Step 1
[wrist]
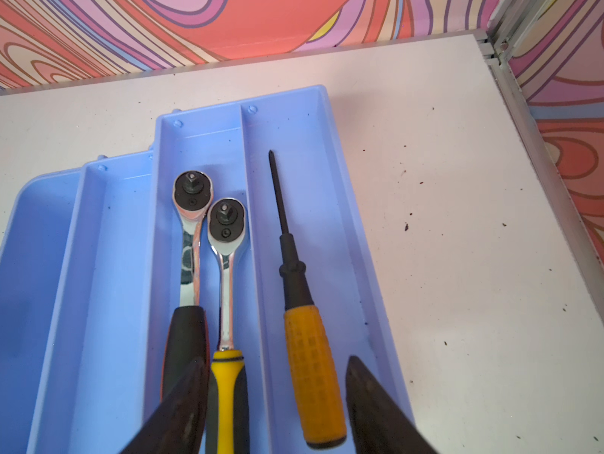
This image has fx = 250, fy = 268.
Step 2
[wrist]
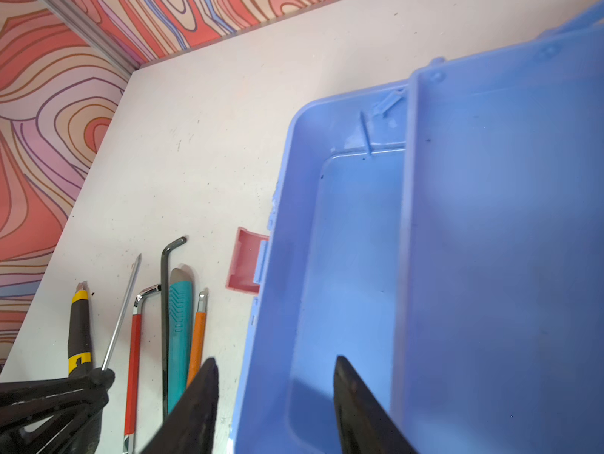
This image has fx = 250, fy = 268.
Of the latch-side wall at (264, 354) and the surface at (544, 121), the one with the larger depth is the latch-side wall at (264, 354).
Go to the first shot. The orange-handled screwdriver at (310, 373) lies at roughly 11.4cm from the camera.
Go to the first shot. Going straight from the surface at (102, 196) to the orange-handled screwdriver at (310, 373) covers 22.5cm.
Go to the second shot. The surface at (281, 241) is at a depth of 20.4cm.
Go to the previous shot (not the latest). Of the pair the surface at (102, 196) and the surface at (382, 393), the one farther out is the surface at (102, 196).
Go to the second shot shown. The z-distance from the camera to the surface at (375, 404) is 7.2cm.
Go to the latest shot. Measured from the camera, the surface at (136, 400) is 28.7cm away.
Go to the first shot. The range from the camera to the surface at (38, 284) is 22.5cm.
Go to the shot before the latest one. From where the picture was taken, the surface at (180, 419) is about 6.6cm away.
